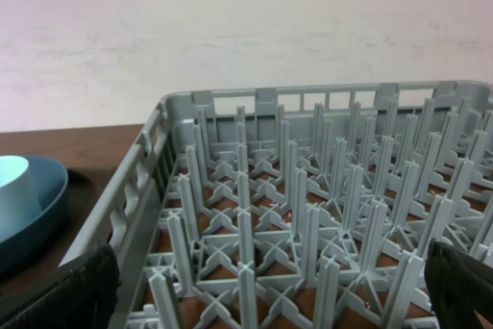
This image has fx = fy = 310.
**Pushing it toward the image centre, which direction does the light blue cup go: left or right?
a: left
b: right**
b

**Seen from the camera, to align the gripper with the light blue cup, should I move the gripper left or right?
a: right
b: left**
b

